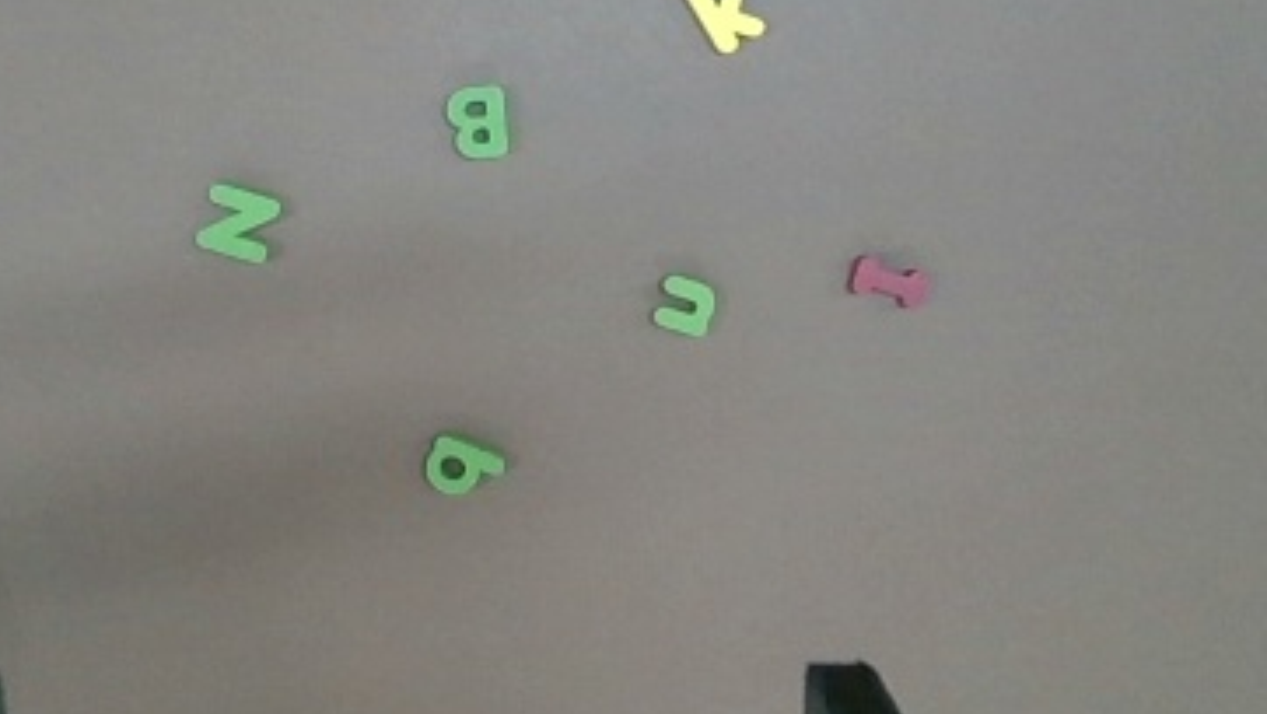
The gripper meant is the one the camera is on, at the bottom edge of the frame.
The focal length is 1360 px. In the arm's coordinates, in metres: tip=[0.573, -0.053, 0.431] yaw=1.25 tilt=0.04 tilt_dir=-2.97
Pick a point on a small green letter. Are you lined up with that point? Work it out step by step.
Small green letter: at (477, 110)
Going straight down, the gripper lands at: (484, 254)
Error right in the picture ~ -0.002 m
Error up in the picture ~ 0.064 m
Picture right, in the arm's axes = (cos(yaw), sin(yaw)) = (cos(1.25), sin(1.25)) = (0.315, 0.949)
Picture up, in the arm's axes = (-sin(yaw), cos(yaw)) = (-0.949, 0.315)
Move = error right * picture right + error up * picture up = -0.002 * (0.315, 0.949) + 0.064 * (-0.949, 0.315) = (-0.061, 0.018) m
Goal = tip + move = (0.573, -0.053) + (-0.061, 0.018) = (0.512, -0.035) m
Distance to move = sqrt((-0.061)**2 + 0.018**2) = 0.064 m
Lined up (within 0.02 m)? 0.064 >= 0.02, so no
